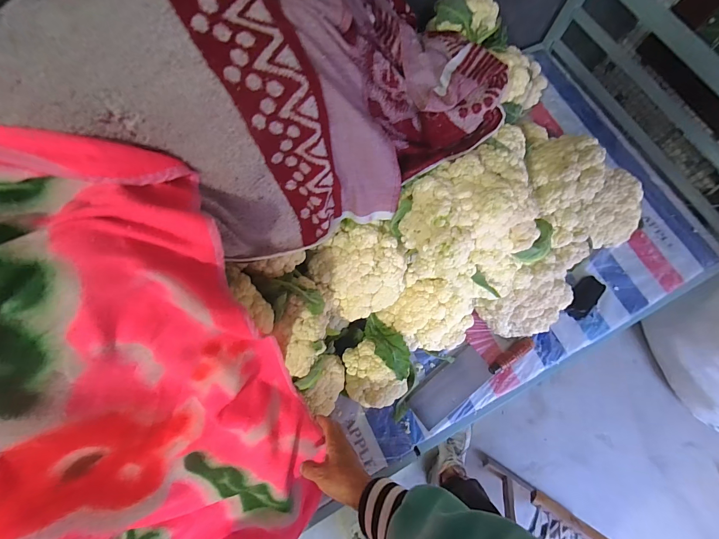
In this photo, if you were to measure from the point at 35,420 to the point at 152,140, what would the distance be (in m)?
0.294

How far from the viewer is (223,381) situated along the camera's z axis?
431 mm

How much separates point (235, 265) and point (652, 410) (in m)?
1.376

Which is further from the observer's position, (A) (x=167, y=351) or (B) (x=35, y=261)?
(A) (x=167, y=351)

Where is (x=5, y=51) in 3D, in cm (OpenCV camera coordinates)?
(-30.5, -18.8, 27.6)

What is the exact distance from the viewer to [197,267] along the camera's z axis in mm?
344

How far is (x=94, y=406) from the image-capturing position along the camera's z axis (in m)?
0.345

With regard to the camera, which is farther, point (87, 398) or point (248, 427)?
point (248, 427)

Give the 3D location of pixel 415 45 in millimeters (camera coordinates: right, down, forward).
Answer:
(79, -318, 455)

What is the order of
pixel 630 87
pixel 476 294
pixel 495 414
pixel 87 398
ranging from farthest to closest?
pixel 630 87
pixel 495 414
pixel 476 294
pixel 87 398

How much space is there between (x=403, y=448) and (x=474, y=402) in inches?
6.87

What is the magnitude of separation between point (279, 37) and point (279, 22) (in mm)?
13

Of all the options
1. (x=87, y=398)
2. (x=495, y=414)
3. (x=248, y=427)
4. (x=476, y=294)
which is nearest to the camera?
(x=87, y=398)

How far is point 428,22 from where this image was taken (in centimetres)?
68.7

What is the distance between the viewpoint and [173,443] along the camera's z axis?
0.438 meters

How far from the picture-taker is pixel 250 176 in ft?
1.234

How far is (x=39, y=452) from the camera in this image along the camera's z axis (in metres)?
0.322

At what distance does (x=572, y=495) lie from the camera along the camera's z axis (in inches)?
39.02

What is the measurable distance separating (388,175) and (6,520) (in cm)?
57.9

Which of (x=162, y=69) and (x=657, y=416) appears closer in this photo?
(x=162, y=69)

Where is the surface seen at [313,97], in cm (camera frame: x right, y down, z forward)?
(-4.8, -17.8, 33.2)

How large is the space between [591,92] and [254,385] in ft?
3.765

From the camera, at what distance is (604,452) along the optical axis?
103.3cm
